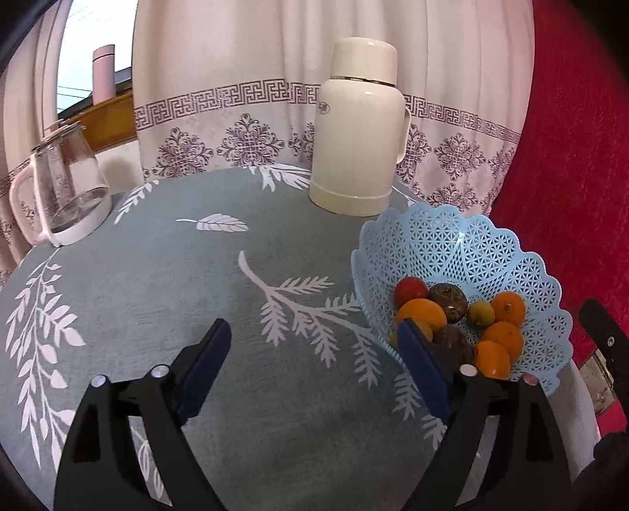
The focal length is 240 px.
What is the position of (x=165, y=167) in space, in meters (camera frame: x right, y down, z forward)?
(-0.309, -0.189, 0.416)

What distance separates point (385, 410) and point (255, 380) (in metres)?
0.088

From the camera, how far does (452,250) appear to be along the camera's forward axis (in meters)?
0.235

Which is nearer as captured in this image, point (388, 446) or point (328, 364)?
point (388, 446)

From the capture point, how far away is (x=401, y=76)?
16.21 inches

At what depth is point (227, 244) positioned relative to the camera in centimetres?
25.4

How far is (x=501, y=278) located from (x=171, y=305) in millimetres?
331

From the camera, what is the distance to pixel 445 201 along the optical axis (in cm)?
67.1

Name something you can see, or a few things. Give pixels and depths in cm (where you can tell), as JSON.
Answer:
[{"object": "light blue lattice basket", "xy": [472, 252], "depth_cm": 22.8}, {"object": "cream thermos", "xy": [358, 130], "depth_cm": 26.3}, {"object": "grey leaf-patterned tablecloth", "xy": [197, 275], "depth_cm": 21.6}, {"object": "glass kettle", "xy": [67, 189]}, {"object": "red tomato", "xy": [411, 291], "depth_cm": 18.1}]

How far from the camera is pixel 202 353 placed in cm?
7.9

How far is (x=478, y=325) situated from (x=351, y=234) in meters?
0.177

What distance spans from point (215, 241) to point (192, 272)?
0.167ft

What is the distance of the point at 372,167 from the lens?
29.2cm

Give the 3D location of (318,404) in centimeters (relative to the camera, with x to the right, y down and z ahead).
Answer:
(0.4, 9.4, 13.3)

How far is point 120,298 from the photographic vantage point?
0.600 ft

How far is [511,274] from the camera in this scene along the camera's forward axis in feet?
0.640

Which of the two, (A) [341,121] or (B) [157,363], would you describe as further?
(A) [341,121]

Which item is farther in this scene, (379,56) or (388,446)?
(379,56)
